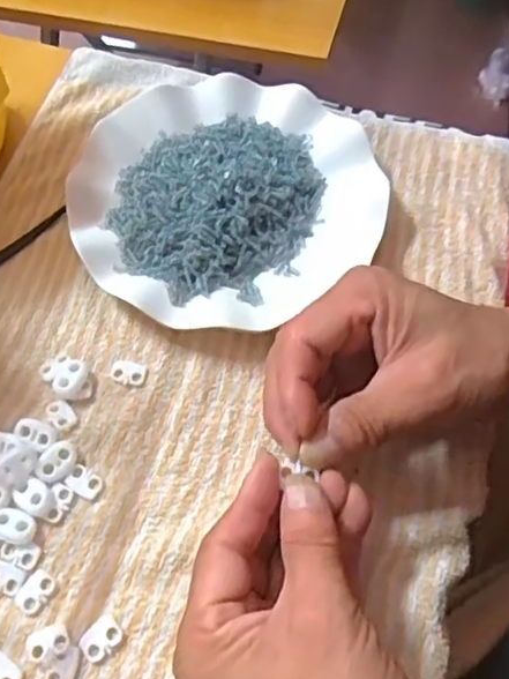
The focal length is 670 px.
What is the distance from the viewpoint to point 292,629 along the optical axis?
0.24m

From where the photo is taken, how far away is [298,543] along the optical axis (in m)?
0.27

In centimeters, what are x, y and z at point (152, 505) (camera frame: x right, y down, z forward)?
(-5.1, 7.9, 33.3)

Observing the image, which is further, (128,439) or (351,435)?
(128,439)

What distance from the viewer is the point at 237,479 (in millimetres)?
340

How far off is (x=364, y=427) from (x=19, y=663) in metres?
0.18

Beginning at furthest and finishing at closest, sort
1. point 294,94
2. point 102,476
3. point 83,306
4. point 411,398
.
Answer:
point 294,94
point 83,306
point 102,476
point 411,398

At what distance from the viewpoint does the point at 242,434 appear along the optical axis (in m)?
0.35

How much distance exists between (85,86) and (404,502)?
34.2cm

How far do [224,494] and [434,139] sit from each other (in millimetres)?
262

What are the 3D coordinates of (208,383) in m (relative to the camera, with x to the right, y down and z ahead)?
(-0.026, 0.023, 0.360)

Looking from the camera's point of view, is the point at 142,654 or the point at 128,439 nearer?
the point at 142,654

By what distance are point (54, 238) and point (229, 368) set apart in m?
0.14

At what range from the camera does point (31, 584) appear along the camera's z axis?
311mm

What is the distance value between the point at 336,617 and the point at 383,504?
98 millimetres

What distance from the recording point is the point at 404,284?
30.0 cm

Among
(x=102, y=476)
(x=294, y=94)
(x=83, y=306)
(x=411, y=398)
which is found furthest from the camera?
(x=294, y=94)

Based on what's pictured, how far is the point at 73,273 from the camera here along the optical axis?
1.259 ft

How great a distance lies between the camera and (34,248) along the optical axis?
394 millimetres

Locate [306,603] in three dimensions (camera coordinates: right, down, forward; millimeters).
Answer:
(16, 90, 250)

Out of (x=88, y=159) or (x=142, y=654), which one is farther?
(x=88, y=159)

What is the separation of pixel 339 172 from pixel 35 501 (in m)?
0.26

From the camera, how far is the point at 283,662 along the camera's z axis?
0.24 m
